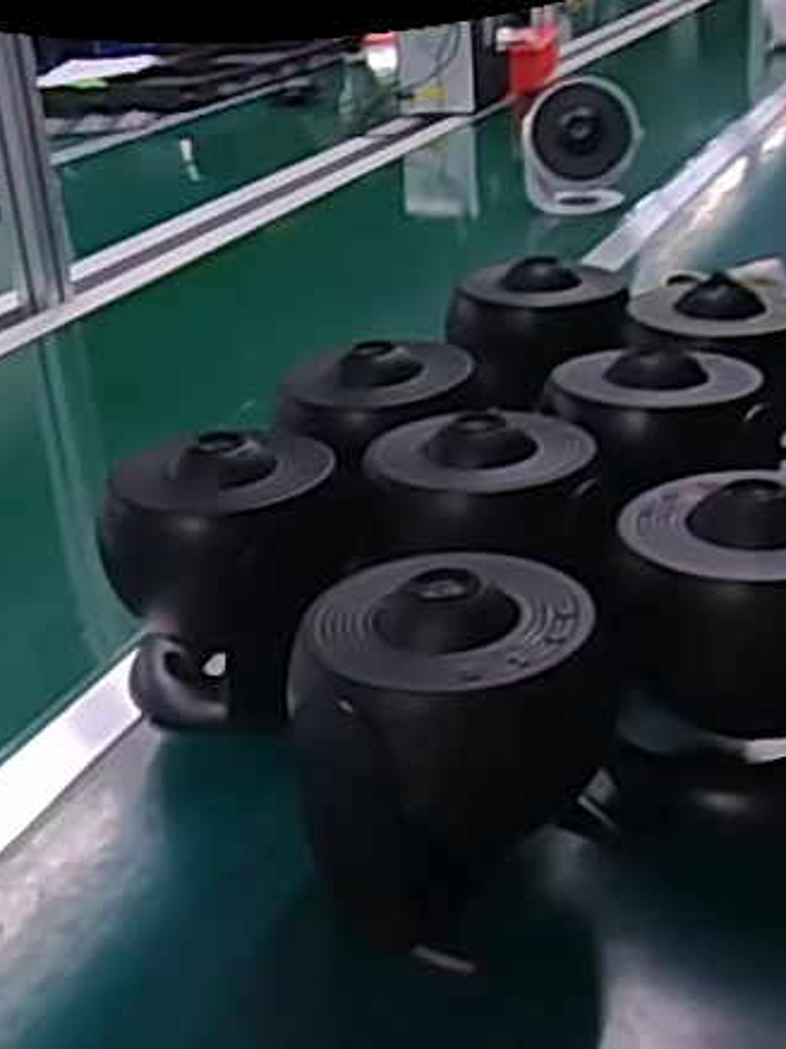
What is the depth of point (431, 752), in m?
0.444
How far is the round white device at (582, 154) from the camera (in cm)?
148.0
